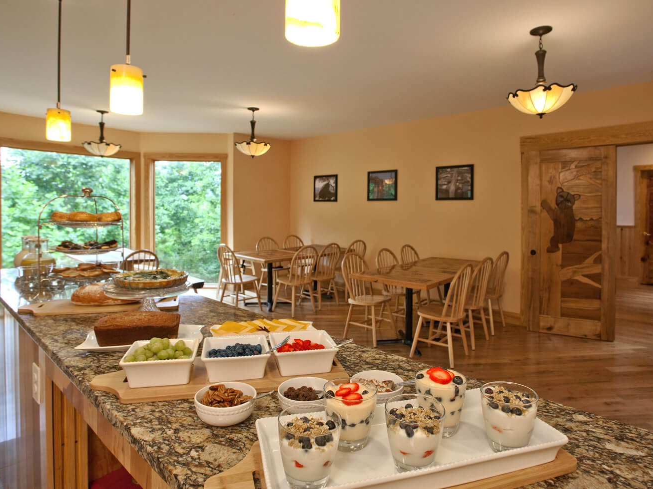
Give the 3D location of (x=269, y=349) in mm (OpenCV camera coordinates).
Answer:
(-163, 298, 1200)

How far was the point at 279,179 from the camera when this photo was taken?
7.48 metres

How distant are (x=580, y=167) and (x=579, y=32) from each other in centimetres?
185

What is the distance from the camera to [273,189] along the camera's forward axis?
24.3ft

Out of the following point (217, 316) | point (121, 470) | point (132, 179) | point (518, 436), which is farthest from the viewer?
point (132, 179)

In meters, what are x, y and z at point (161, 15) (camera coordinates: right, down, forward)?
(-1.06, -1.47, 2.68)

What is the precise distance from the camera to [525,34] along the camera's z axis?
2962mm

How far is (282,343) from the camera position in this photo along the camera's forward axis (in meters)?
1.15

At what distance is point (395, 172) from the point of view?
607 centimetres

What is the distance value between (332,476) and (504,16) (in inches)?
115

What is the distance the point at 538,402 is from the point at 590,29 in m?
2.85

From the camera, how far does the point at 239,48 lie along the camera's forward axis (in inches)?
129

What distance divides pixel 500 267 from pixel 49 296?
421 cm

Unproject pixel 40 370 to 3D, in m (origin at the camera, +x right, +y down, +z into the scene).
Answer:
(-1.03, 0.45, 1.49)

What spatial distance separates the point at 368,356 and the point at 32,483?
1.46m

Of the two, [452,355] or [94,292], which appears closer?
[94,292]

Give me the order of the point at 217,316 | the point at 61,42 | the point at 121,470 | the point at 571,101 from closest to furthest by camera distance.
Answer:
the point at 121,470 < the point at 217,316 < the point at 61,42 < the point at 571,101

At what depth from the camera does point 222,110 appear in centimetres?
524

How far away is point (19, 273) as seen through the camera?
262 centimetres

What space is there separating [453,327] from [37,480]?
3.75 metres

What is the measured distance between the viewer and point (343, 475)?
715 mm

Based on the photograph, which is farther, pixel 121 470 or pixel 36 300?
pixel 36 300

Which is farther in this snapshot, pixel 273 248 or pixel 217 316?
pixel 273 248
